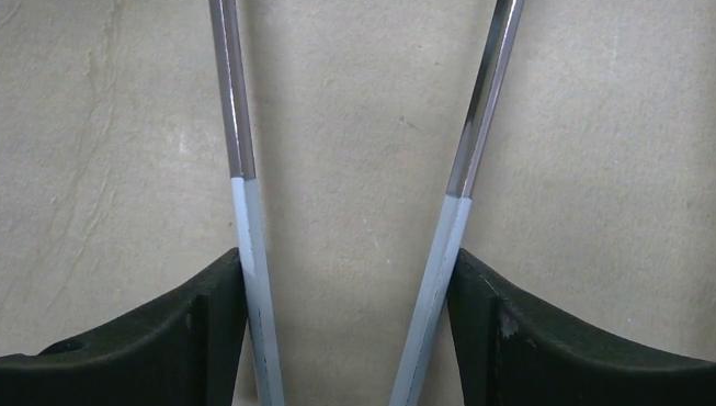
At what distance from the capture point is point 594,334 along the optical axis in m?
0.083

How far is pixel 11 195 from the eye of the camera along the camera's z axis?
15.3 centimetres

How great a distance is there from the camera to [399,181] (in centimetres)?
15.2

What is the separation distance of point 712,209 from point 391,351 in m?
0.113

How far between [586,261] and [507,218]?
0.095 feet

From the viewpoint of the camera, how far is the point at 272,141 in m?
0.152

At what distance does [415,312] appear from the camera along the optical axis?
15.2 cm

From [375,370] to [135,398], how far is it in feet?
0.312

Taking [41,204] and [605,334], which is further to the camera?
[41,204]

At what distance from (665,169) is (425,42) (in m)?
0.087

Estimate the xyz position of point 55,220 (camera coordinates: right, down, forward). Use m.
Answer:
(-0.099, 0.006, 0.153)

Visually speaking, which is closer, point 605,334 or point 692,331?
point 605,334

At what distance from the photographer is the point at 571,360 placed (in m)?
0.066

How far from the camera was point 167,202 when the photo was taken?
0.500 ft

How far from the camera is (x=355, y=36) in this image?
152mm

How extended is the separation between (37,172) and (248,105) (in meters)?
0.073

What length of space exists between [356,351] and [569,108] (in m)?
0.104

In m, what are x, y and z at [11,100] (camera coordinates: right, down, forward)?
(-0.114, -0.034, 0.153)

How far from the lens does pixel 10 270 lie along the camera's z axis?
0.153 metres

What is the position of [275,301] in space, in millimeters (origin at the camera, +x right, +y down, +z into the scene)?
(-27, 32, 152)

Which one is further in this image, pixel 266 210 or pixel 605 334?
pixel 266 210
